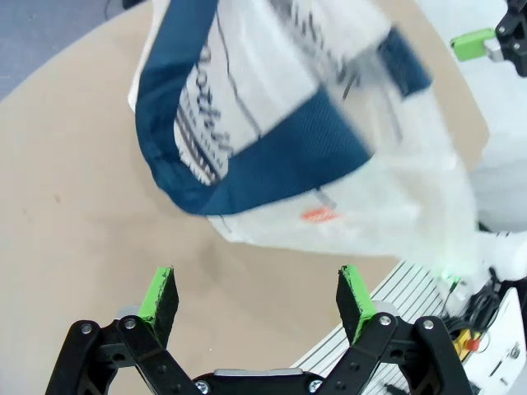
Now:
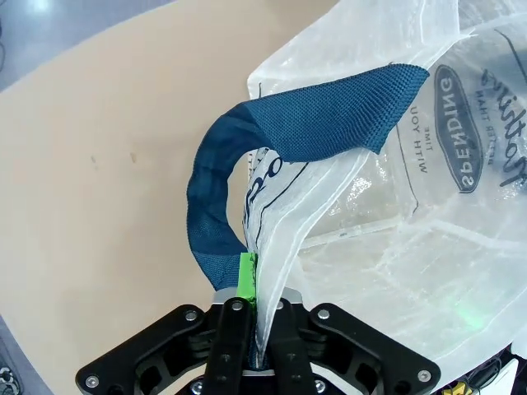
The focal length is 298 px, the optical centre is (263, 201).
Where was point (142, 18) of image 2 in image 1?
[41, 73]
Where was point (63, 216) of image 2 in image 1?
[13, 272]
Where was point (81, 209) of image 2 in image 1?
[26, 260]
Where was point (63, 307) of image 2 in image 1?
[38, 363]
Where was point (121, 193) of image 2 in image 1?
[56, 234]
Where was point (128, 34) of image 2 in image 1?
[31, 90]
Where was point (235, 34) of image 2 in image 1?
[121, 63]
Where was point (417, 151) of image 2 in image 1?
hidden
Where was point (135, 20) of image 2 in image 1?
[35, 76]
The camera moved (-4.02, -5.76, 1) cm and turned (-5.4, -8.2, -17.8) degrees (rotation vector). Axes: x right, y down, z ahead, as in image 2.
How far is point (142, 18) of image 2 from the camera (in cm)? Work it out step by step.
In image 1: (41, 73)
Lens distortion: too large to triangulate
Depth ≈ 32.9 cm
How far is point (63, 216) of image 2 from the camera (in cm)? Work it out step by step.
In image 1: (13, 272)
Lens distortion: too large to triangulate
Depth ≈ 34.8 cm
